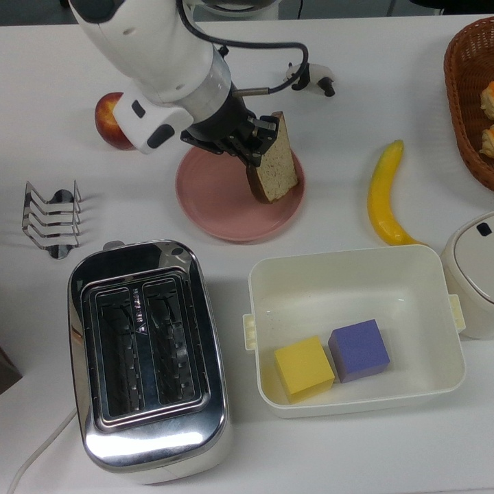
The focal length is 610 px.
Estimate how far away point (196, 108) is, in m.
0.623
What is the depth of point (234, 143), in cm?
74.5
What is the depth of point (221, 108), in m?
0.657
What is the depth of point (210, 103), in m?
0.627
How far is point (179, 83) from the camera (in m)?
0.587
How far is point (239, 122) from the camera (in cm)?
69.5
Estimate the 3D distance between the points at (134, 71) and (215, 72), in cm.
8.8
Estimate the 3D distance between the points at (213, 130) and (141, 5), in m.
0.193
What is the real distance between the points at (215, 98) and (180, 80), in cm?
5.2
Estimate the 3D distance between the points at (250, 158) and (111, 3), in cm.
32.9
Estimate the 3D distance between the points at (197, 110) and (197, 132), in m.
0.060
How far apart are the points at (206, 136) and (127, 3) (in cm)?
21.0
